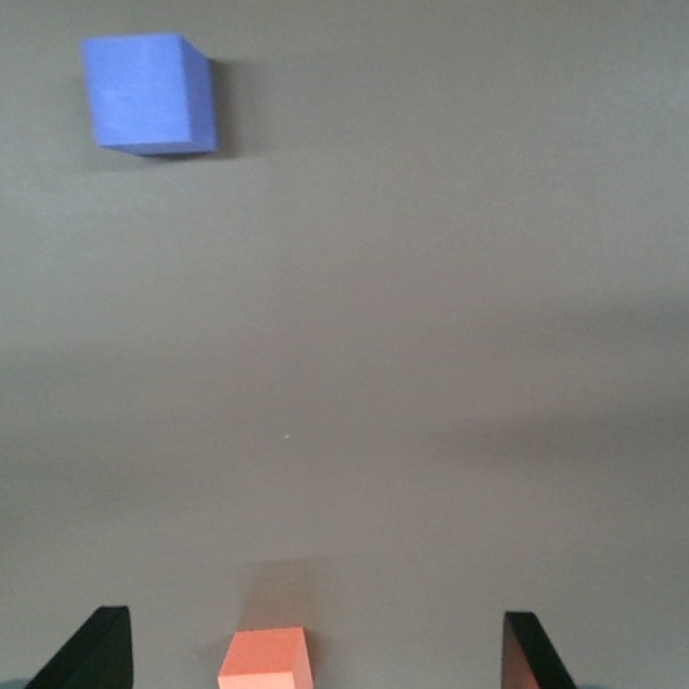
Input: If the image is cropped to the columns between its right edge and the purple block at (x=150, y=93)'s center, is the orange block at (x=267, y=684)'s center inside the crop?
A. yes
B. no
Output: A
Input: If the robot collected items in top-down order as shown in the photo, which of the orange block at (x=267, y=684) or the purple block at (x=150, y=93) would be collected earlier?
A. the orange block
B. the purple block
Output: B
Input: Is the statement 'the purple block at (x=150, y=93) is to the right of the gripper, as the camera sees it' true or false?
A. true
B. false
Output: B
Input: Trimming the image upward from its lower edge, which of the purple block at (x=150, y=93) or the orange block at (x=267, y=684) is the first to be trimmed off?
A. the orange block
B. the purple block
Output: A
